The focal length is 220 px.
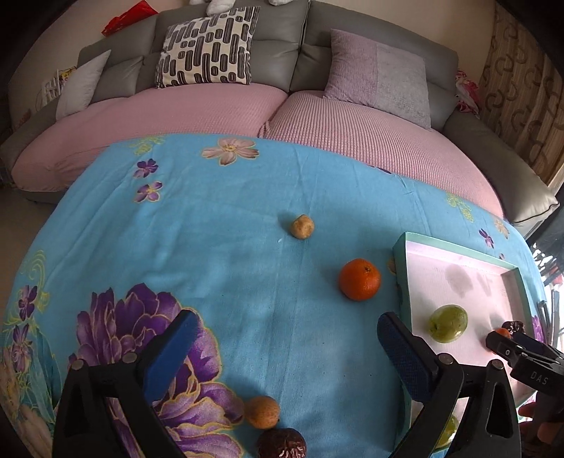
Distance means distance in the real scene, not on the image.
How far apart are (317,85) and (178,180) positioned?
748 millimetres

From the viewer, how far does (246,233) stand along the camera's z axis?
222 millimetres

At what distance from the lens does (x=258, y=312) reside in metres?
0.176

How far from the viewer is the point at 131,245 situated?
19.1cm

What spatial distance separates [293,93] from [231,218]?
0.754 meters

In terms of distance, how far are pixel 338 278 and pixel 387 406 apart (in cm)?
13.0

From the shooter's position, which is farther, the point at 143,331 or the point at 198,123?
the point at 198,123

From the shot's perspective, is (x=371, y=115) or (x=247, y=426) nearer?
(x=247, y=426)

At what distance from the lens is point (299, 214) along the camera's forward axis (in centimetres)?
24.6

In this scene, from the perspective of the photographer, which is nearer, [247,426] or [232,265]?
[247,426]

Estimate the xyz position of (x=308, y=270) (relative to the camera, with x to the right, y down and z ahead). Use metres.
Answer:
(0.022, 0.021, 0.207)

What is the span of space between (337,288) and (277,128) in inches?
15.06

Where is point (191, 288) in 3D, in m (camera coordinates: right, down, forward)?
(-0.084, 0.035, 0.179)

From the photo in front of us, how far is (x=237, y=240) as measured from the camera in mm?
216

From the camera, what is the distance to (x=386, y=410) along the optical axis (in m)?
0.132

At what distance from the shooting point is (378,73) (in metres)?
0.496

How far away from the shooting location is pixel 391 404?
13.6cm

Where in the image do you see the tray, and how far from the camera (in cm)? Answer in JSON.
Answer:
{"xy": [458, 249], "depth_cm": 21.7}
